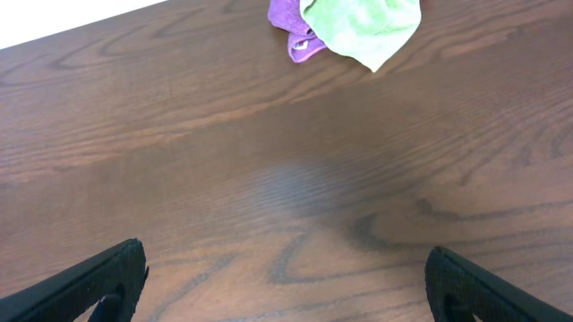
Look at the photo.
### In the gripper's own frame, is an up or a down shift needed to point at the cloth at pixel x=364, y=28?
Up

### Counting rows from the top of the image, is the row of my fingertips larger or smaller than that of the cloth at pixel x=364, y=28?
Larger

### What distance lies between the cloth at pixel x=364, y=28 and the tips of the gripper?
About 41.2 centimeters

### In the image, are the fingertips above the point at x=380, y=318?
Yes

